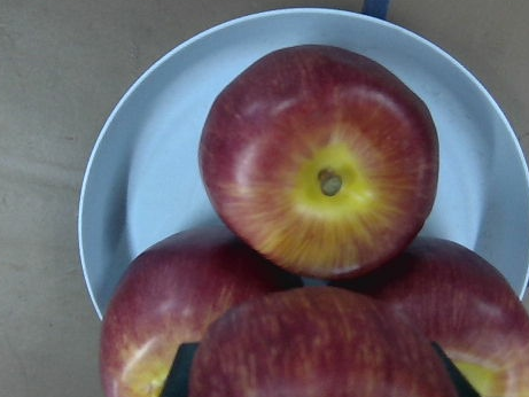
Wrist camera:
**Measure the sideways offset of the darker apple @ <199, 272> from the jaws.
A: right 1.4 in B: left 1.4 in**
B: left 1.4 in

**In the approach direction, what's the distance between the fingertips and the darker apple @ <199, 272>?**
0.9 in

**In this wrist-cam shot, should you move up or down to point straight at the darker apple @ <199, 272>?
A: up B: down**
A: up

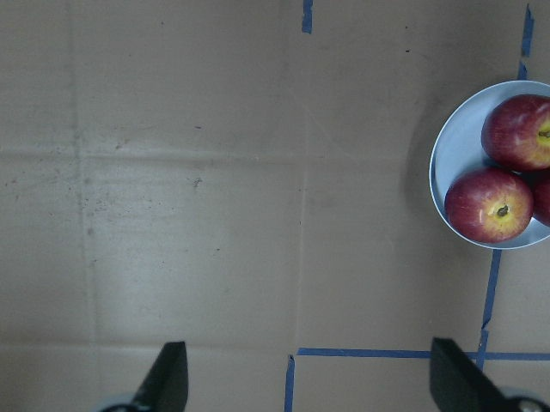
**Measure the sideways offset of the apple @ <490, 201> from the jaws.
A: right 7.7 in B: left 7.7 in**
A: right 7.7 in

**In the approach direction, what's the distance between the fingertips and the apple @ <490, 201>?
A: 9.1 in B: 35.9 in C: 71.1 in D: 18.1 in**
A: 9.1 in

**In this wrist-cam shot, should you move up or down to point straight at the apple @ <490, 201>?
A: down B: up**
B: up

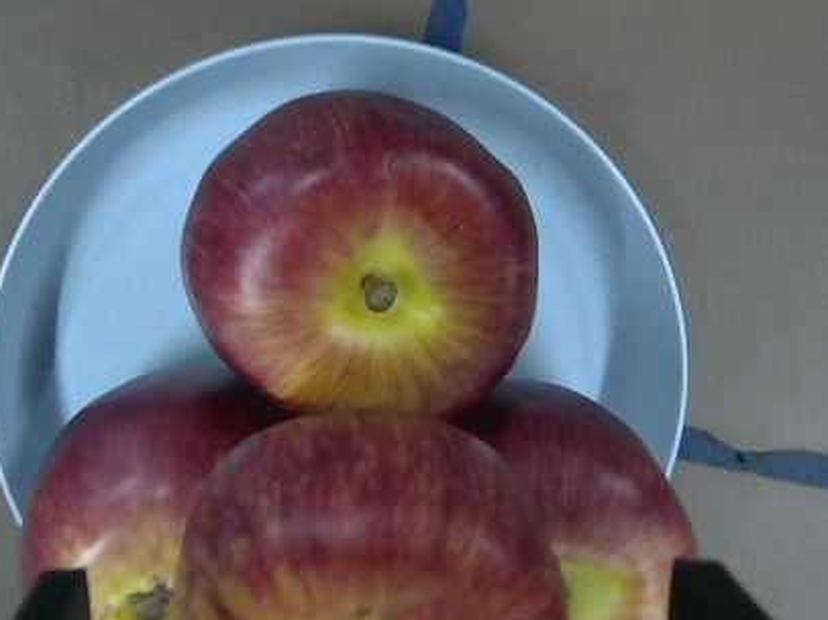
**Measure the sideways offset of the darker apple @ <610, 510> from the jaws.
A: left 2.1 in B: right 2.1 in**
B: right 2.1 in

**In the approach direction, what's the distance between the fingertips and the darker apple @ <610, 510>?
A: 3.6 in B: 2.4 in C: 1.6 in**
C: 1.6 in

